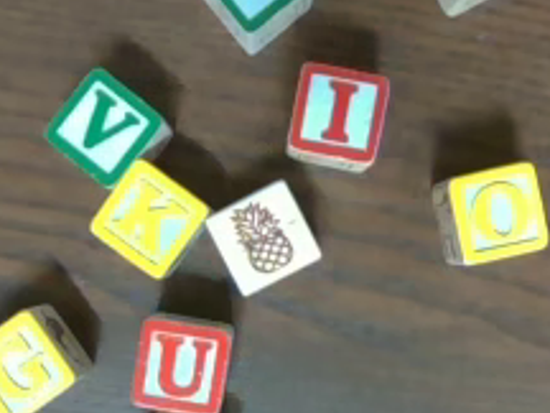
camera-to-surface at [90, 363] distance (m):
0.301
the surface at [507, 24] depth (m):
0.315
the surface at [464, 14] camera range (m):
0.315
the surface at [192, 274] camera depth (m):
0.308
